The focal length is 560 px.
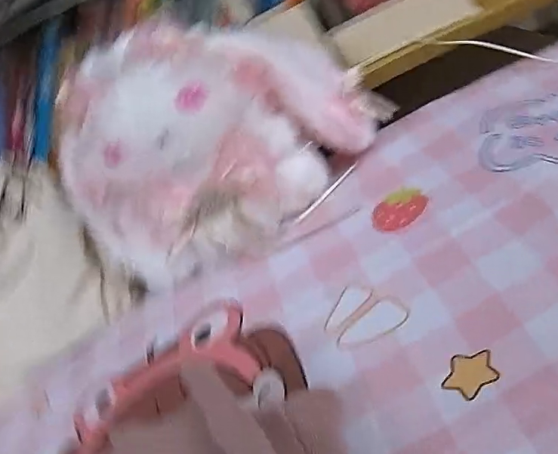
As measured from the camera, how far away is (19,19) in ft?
1.314

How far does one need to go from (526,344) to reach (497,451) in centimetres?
5.2

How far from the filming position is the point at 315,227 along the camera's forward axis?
37.6 centimetres

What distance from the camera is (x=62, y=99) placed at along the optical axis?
0.356 m

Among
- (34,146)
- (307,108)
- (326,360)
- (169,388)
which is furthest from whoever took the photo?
(34,146)

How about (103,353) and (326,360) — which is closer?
(326,360)

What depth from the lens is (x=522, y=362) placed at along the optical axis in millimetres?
216

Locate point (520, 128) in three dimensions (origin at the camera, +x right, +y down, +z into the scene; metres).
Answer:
(0.156, -0.070, 0.344)

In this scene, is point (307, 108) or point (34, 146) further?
point (34, 146)

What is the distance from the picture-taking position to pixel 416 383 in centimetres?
23.8

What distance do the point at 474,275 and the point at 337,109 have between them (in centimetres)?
15.9

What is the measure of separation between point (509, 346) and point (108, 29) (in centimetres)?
41.6

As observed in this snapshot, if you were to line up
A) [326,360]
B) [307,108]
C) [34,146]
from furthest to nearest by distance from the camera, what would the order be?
[34,146] > [307,108] > [326,360]

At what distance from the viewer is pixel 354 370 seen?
26.3 centimetres

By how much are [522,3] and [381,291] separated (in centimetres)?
29.4

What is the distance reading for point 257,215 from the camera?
1.249 ft

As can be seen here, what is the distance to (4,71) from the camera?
457 mm

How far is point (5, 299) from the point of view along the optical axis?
1.474 ft

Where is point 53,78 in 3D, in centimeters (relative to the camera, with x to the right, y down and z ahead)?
(-19.8, -13.8, 46.6)

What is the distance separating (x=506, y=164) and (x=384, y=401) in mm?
170

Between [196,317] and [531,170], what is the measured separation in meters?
0.232

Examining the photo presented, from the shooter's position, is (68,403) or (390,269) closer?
(390,269)

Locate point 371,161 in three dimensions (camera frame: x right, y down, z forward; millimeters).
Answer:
(66, -48, 402)
